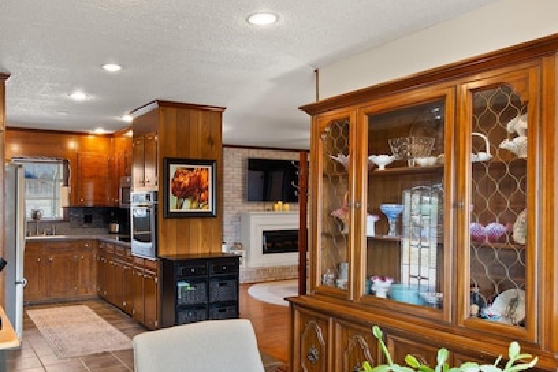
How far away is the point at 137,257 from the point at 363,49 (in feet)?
11.2

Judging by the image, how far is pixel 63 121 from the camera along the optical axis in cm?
588

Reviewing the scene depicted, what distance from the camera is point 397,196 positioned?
2965 mm

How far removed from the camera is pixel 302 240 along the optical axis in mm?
5161

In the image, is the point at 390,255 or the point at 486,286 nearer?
the point at 486,286

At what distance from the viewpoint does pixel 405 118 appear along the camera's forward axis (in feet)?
9.46

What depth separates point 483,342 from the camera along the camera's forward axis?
231 cm

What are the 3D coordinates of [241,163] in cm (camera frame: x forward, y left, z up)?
(876, 70, 40)

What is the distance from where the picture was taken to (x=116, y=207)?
287 inches

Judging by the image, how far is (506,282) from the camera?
237 cm

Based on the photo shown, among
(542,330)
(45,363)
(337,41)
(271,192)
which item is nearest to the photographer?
(542,330)

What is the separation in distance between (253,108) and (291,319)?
2.77 metres

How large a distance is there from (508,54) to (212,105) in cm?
336

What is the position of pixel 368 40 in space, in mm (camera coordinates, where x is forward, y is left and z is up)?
(3174, -543, 902)

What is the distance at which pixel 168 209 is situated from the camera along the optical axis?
4963mm

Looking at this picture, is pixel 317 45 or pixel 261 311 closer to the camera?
pixel 317 45

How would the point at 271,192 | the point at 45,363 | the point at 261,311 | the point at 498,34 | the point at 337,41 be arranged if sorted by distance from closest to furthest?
1. the point at 498,34
2. the point at 337,41
3. the point at 45,363
4. the point at 261,311
5. the point at 271,192

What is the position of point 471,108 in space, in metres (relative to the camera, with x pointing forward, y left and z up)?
(2.50, -0.91, 0.37)

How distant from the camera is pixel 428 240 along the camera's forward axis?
2.75 m

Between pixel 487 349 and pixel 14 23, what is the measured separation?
9.76ft

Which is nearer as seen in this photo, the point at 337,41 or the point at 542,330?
the point at 542,330

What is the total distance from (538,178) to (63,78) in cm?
342

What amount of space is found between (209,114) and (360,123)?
8.47 feet
